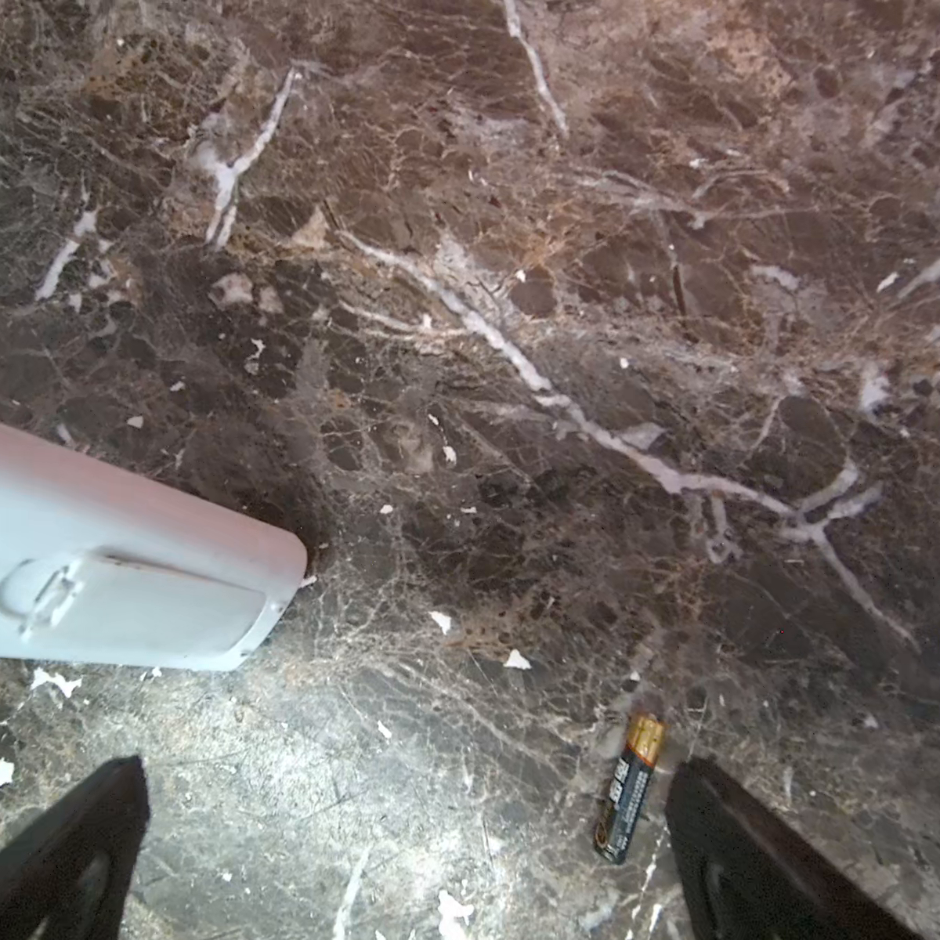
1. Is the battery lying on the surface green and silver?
No, it is black and gold.
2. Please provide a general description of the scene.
A brown, marble-patterned surface with pale veins and scattered white flecks fills the view. A white plastic device with a panel on its visible face extends in from the left, and a single black and gold battery lies near the lower right. Two dark gripper fingers are visible at the bottom corners.
3. In which lateral direction, left or right, does the remote control @ (23, 554) sit relative to the gripper?
left
4. Teleop check: in the wrist view, should I jog up or down to line up with the remote control @ (23, 554), and how far? No need to be exact.
up by 1 in
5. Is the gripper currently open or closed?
The gripper is open.
6. How far must the end effector move forward until its tips are level with the remote control @ (23, 554)? No need to be exact.
1 in
